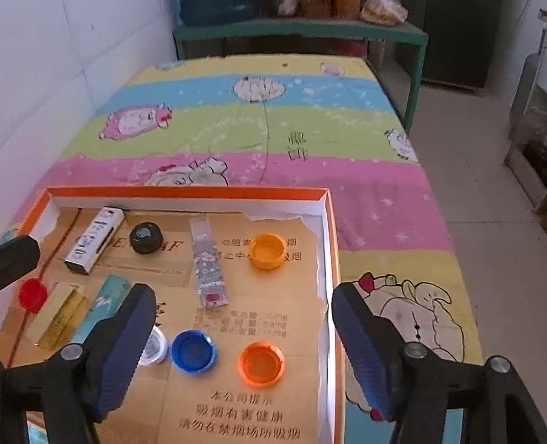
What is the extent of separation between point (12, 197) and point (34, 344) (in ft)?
0.77

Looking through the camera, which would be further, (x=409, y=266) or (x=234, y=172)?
(x=234, y=172)

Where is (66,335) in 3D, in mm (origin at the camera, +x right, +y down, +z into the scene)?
(-165, 95, 202)

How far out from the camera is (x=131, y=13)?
55.0 centimetres

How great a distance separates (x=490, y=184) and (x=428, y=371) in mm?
1373

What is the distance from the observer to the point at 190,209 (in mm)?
290

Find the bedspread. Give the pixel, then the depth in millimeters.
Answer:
[275,124], 405 millimeters

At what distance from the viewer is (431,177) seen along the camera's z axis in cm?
113.5

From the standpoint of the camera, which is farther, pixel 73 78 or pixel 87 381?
pixel 73 78

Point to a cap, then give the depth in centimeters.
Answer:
(146, 238), 25.9 centimeters

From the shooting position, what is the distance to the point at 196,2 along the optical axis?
2.591 feet

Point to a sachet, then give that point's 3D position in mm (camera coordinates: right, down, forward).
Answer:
(209, 269), at (-46, 35, 224)

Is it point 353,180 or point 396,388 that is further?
point 353,180

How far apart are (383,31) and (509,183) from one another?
34.87 inches

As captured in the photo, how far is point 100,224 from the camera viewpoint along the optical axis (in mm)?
267

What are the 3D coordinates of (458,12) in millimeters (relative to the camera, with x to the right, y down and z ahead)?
(1168, -1234, 1334)

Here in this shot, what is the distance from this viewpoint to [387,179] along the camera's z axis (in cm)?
32.9

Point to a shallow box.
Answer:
[328,308]

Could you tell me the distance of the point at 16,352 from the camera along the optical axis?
185 mm

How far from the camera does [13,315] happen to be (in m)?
0.21

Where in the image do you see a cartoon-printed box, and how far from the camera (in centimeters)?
(94, 241), 25.1 centimeters

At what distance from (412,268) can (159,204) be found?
9.49 inches
